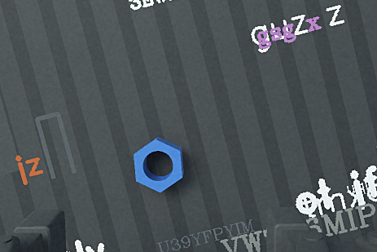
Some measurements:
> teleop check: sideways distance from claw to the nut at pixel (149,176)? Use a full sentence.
The arm's lateral step to align the jaws with the nut at pixel (149,176) is 0.011 m to the left.
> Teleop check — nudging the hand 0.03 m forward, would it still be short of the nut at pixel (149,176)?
yes
